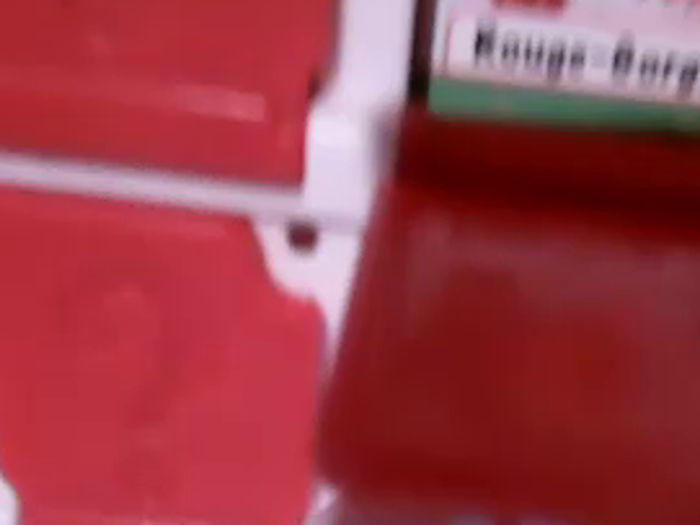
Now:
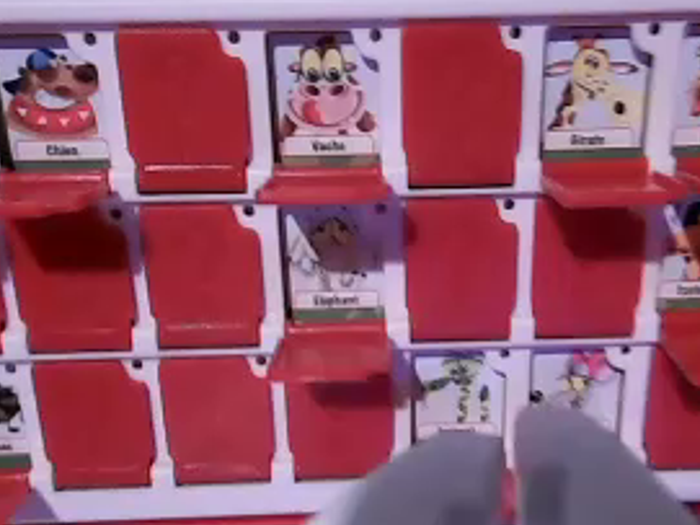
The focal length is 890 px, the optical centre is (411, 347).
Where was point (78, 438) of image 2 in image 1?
[80, 432]
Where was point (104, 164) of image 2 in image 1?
out of view
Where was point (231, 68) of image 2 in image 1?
out of view
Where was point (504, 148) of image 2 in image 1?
out of view
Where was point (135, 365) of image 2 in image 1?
[296, 245]
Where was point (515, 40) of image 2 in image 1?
out of view
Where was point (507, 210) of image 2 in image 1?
out of view
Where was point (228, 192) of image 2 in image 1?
out of view
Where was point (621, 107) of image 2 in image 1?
out of view
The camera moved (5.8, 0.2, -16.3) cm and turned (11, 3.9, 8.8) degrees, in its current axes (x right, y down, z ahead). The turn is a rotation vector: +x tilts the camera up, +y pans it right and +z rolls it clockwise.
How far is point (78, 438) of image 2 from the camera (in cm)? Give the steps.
Same point in image 1: (80, 432)
Lens distortion: small
With the camera's turn undone = (80, 432) rotated by (-11, -3.9, -8.8) degrees = (25, 674)
Disparity in y = 674 - 438 = 236 px
Pixels from centre = 674 - 347 = 327 px
Depth = (focal length × move down - pixels from centre × move ahead) / disparity = (890 × 0.2 - 327 × (-16.3)) / 236 = (178 - (-5330.1)) / 236 = 5508.1 / 236 = 23.3 cm
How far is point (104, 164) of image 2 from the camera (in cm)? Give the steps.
Same point in image 1: out of view, so can't triangulate
Depth ≈ 21.3 cm
